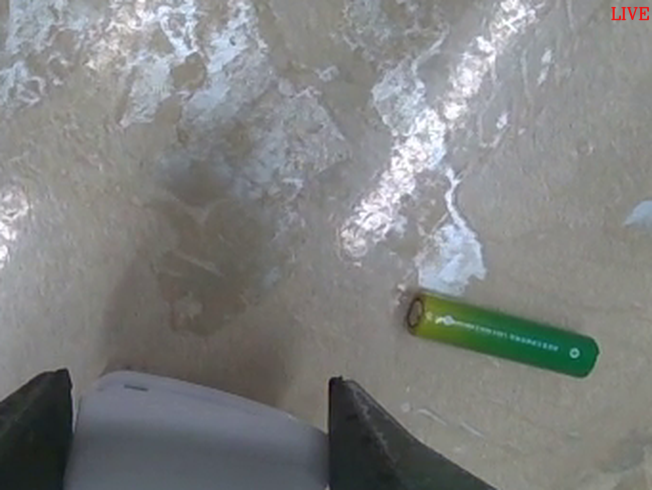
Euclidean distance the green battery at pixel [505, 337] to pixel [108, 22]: 0.111 m
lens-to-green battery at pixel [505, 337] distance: 0.173 m
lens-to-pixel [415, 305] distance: 0.174 m
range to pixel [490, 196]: 0.175 m
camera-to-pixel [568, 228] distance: 0.180 m
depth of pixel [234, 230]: 0.167 m
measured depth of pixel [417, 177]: 0.172 m
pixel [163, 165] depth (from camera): 0.162 m
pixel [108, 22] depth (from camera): 0.155 m
